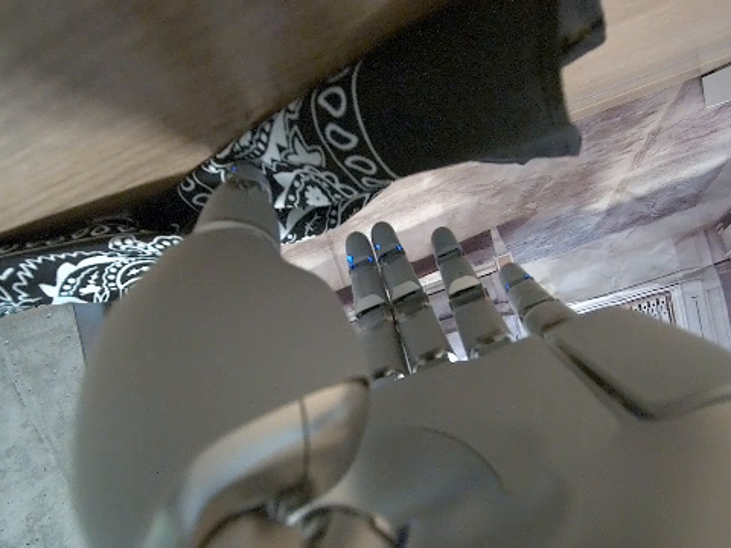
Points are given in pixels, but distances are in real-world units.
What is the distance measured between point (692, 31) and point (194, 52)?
279 mm

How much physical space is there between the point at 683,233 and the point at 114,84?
2.365 ft

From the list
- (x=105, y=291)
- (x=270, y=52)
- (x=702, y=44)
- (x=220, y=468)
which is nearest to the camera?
(x=220, y=468)

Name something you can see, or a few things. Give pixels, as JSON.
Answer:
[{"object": "printed hem", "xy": [288, 145]}]

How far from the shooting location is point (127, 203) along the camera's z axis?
159 millimetres

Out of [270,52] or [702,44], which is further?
[702,44]

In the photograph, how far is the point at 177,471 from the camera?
0.137 feet

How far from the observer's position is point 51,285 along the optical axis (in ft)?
0.52

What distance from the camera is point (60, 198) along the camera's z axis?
0.416 feet

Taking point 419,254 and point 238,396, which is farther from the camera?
point 419,254

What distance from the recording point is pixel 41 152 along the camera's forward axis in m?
0.09

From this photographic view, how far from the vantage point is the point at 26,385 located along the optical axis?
0.73 meters

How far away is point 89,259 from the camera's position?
152 mm

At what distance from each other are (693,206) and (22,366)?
50.36 inches

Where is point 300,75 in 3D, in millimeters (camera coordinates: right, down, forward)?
(-18, -50, 95)

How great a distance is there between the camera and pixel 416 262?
65.2 centimetres

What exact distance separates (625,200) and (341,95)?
0.63 meters

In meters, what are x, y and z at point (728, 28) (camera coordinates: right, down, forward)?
(0.250, -0.155, 0.226)
